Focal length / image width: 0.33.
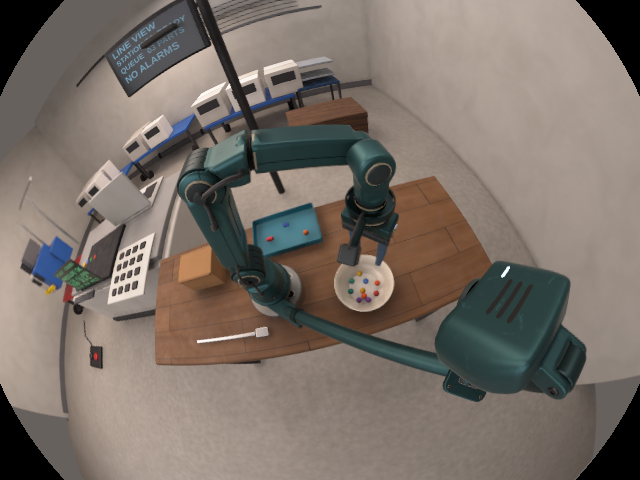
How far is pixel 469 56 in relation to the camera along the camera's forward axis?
3.306 feet

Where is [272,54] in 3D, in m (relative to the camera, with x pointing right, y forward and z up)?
(-0.760, 2.402, 2.968)

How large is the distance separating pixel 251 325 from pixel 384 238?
45.5 centimetres

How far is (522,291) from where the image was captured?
0.266ft

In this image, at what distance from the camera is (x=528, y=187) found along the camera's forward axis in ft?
3.490

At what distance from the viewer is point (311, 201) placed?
1.839 m

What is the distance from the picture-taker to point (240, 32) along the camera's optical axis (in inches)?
75.96

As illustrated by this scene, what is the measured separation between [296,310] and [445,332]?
31.6 centimetres

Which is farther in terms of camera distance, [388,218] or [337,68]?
[337,68]

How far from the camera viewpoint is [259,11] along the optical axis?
170.2cm

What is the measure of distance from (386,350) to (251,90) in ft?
9.181

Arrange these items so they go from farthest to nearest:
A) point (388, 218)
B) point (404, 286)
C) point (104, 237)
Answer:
point (104, 237), point (404, 286), point (388, 218)

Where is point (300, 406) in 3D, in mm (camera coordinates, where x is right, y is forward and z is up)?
(-122, 1030, -1039)

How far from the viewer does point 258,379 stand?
45.42 inches

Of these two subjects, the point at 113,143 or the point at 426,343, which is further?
the point at 113,143

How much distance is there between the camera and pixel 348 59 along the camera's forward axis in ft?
8.855

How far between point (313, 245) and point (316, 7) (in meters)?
3.296

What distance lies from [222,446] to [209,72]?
15.051ft

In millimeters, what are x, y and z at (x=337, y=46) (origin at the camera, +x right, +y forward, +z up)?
(291, 2466, 3220)

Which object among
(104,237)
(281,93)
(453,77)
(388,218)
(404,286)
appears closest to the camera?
(388,218)

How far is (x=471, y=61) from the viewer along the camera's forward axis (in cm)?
102.6

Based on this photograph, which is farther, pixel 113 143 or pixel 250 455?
pixel 113 143

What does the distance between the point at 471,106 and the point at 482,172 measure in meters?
0.662
